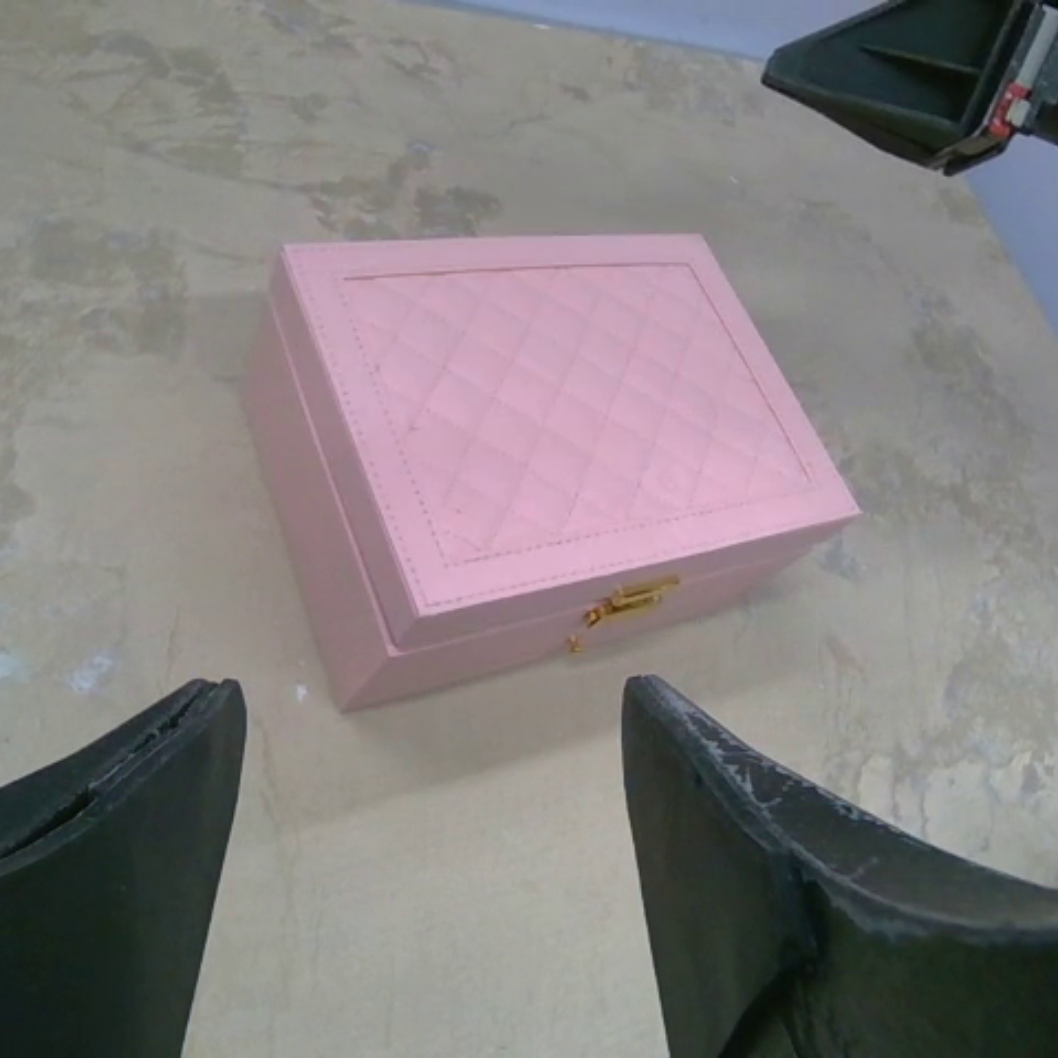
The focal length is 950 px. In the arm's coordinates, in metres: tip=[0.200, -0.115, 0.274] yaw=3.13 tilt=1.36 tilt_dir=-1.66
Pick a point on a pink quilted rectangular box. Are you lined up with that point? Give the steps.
Pink quilted rectangular box: pixel (569, 419)
Going straight down, the gripper lands at: (211, 915)
Offset right in the image ≈ 0.108 m
Offset up in the image ≈ 0.189 m
Image right, in the arm's axes = (cos(yaw), sin(yaw)) = (cos(3.13), sin(3.13)) = (-1.000, 0.012)
Image up, in the arm's axes = (-sin(yaw), cos(yaw)) = (-0.012, -1.000)
Move = offset right * image right + offset up * image up = 0.108 * (-1.000, 0.012) + 0.189 * (-0.012, -1.000) = (-0.110, -0.188) m
Target = tip + move = (0.200, -0.115) + (-0.110, -0.188) = (0.090, -0.303) m
Length of the move = sqrt((-0.110)^2 + (-0.188)^2) = 0.218 m
Lined up (within 0.02 m)? 0.218 >= 0.02, so no
